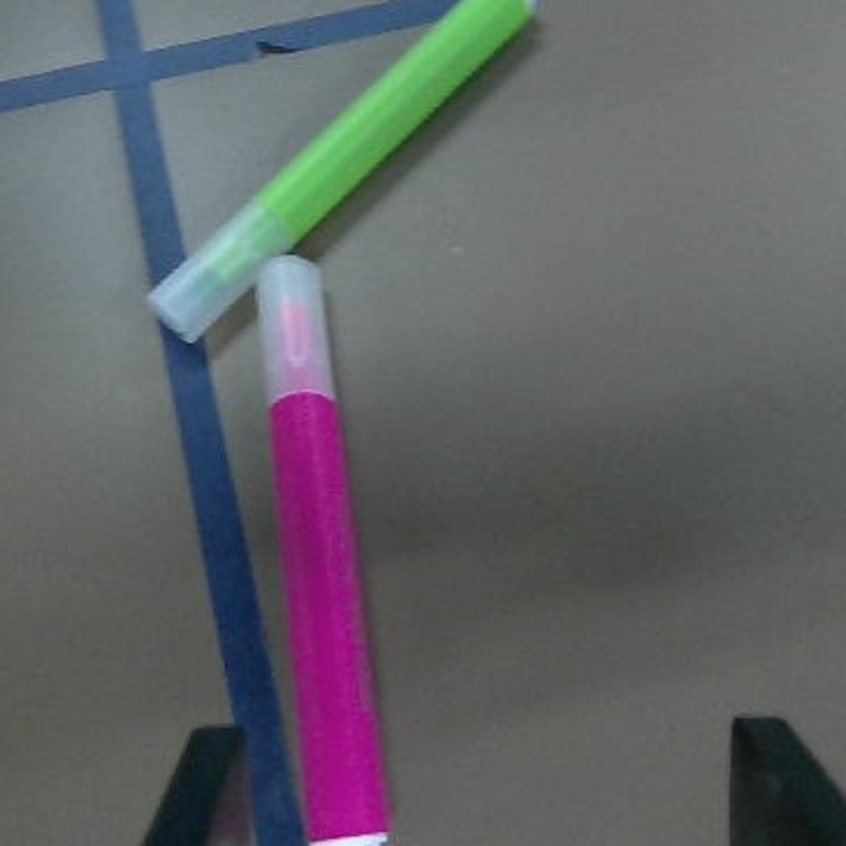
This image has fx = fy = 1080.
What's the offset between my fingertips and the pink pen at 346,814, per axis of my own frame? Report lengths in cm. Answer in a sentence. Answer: You'd move 2.4 cm left, 3.2 cm down and 4.8 cm forward.
